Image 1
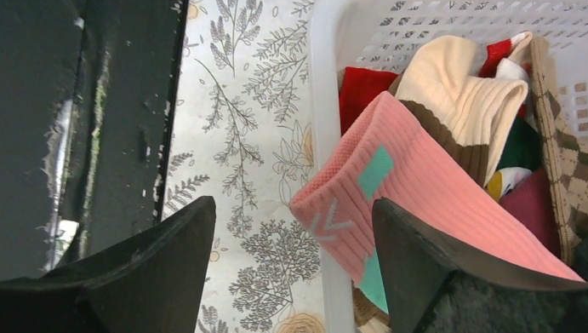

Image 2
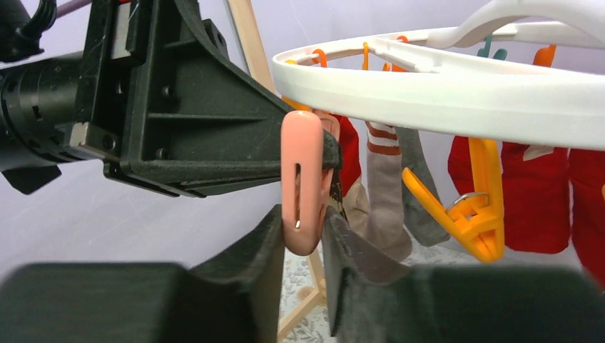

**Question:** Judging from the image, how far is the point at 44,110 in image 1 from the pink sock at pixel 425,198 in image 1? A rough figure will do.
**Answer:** The distance separating the point at 44,110 in image 1 and the pink sock at pixel 425,198 in image 1 is roughly 239 mm.

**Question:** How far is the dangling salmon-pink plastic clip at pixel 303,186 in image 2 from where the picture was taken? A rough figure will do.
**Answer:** The dangling salmon-pink plastic clip at pixel 303,186 in image 2 is at a depth of 112 mm.

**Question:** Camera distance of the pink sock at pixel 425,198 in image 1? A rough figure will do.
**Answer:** The z-distance from the camera to the pink sock at pixel 425,198 in image 1 is 180 mm.

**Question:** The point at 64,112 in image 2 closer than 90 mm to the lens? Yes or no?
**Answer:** No

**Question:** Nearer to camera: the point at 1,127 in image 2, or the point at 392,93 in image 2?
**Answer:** Weighing the point at 1,127 in image 2 against the point at 392,93 in image 2 for camera distance, the nearer is the point at 392,93 in image 2.

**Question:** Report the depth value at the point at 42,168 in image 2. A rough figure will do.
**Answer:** The camera depth at the point at 42,168 in image 2 is 187 mm.

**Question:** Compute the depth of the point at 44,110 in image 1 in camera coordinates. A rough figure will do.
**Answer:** From the lens, the point at 44,110 in image 1 is about 237 mm away.

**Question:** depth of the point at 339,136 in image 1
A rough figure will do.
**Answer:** The point at 339,136 in image 1 is at a depth of 171 mm.

